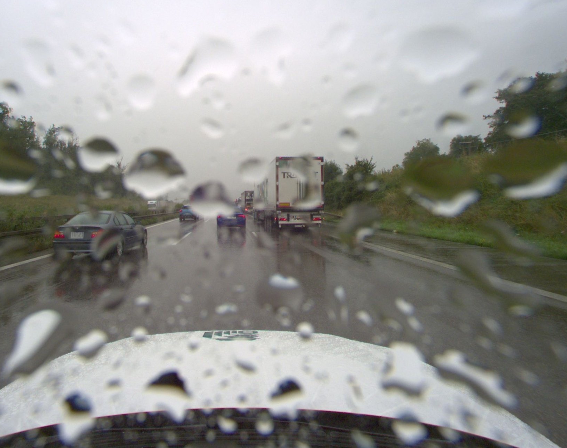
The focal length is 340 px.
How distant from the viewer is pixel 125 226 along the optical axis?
8573 millimetres

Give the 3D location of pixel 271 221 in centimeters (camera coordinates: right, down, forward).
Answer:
(-82, -20, 1839)

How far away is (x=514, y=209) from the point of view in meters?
17.4

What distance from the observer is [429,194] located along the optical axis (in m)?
25.3

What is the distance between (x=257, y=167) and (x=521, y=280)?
42.4 feet

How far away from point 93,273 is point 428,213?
823 inches

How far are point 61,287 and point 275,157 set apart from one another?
493 inches

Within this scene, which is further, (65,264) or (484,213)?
(484,213)

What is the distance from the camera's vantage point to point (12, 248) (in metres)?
9.76

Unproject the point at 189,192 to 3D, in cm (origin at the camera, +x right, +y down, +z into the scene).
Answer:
(-2168, -694, 7293)

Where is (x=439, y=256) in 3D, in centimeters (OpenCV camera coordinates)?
(412, 84, 1033)

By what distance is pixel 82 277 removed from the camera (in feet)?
26.2

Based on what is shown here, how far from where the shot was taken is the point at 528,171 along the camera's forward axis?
19.9 meters

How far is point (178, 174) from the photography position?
235 feet

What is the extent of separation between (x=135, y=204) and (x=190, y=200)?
48327 mm

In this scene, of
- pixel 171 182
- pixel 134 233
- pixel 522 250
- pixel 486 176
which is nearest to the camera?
pixel 134 233

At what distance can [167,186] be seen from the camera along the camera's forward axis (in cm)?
7126

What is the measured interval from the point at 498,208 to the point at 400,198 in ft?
31.7

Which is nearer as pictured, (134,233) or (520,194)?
(134,233)

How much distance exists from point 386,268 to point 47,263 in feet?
27.7

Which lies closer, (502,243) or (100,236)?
(100,236)

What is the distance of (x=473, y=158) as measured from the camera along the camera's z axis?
87.0 feet

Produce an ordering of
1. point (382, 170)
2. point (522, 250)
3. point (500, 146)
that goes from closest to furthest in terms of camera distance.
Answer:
point (522, 250), point (500, 146), point (382, 170)
